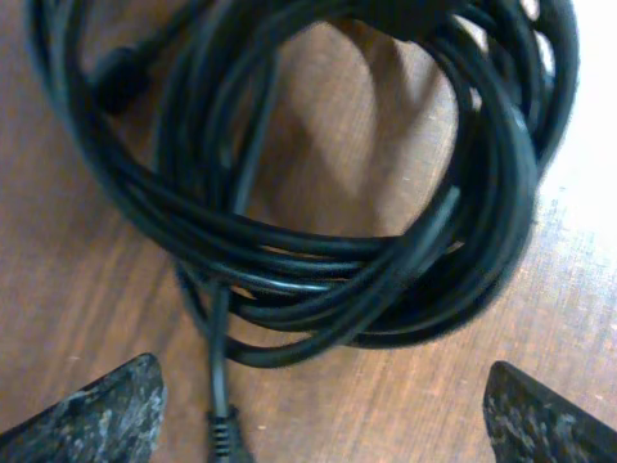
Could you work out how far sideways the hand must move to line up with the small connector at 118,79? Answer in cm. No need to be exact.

left: 7 cm

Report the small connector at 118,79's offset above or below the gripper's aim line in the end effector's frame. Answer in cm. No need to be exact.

up: 6 cm

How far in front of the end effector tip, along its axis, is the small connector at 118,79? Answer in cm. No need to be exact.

8 cm

